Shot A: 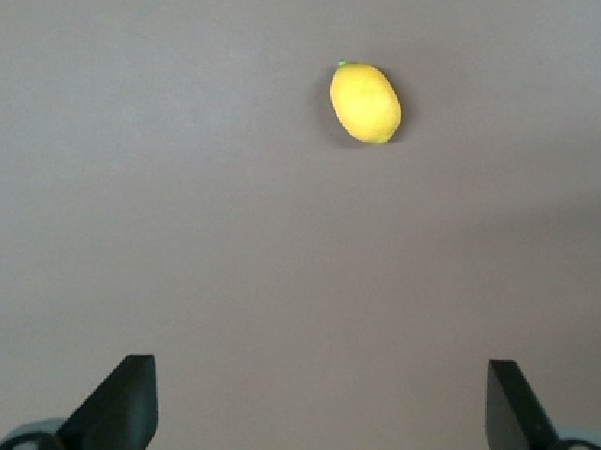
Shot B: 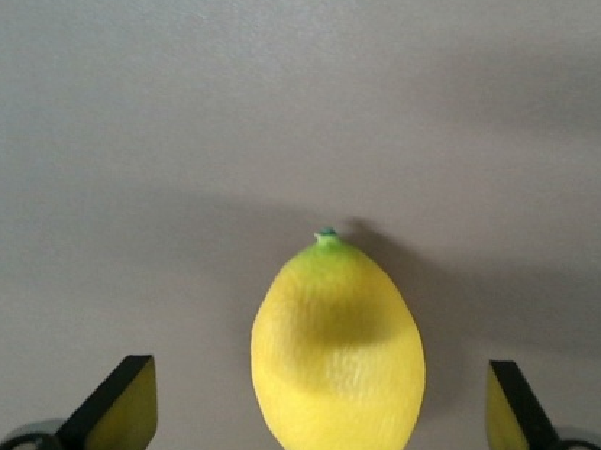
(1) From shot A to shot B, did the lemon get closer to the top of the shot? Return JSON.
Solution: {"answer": "no"}
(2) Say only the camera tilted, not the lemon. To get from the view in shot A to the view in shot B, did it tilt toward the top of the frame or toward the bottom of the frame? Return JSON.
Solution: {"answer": "toward the top of the frame"}
